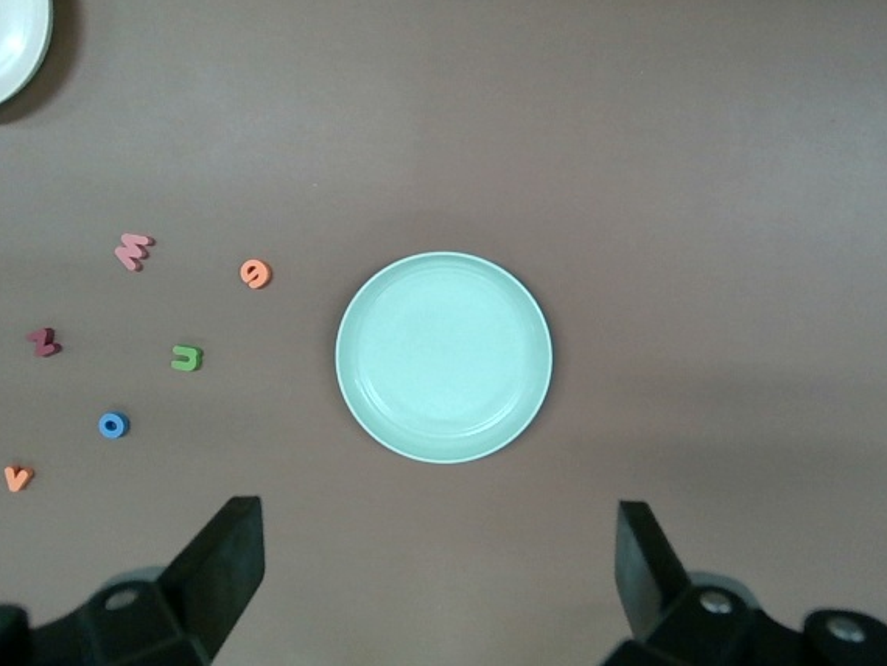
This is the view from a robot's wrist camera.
What's the spacing between the jaw tips and the green plate at column 444, row 360? Don't use digits.
=> forty-one centimetres
